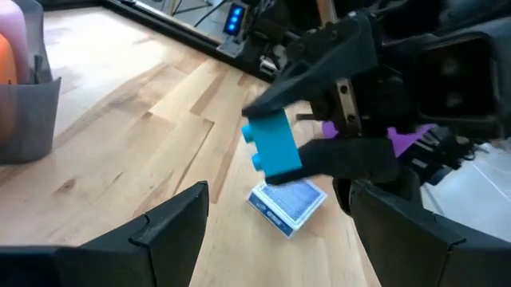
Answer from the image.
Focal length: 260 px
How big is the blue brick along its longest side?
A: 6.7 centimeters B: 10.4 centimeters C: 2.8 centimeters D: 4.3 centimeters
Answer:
C
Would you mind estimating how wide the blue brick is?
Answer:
1.8 centimeters
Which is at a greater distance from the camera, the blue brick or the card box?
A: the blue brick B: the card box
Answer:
B
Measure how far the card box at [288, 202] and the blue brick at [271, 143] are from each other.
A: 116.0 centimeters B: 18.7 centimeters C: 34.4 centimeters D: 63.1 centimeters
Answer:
B
